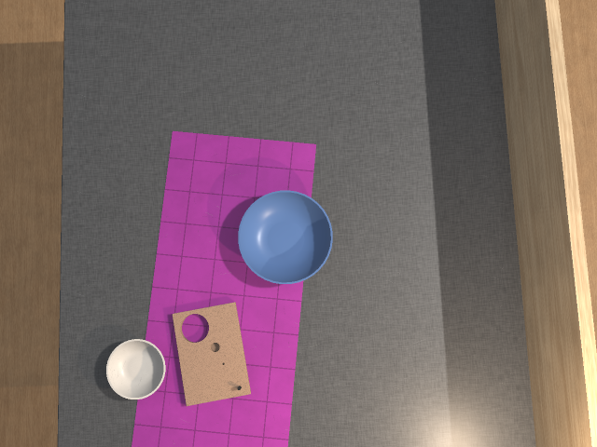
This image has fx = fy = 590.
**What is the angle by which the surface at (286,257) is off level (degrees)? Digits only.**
2

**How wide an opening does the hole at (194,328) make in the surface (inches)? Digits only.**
1.9

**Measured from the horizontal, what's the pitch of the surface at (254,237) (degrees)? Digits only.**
37

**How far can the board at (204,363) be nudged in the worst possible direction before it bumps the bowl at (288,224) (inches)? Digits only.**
2.6

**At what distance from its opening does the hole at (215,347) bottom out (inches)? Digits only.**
0.4

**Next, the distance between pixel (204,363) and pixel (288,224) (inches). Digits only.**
11.0

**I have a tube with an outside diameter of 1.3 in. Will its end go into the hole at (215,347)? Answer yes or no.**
no

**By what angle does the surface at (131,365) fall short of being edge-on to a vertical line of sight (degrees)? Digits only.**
90

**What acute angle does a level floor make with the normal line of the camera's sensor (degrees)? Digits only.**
82

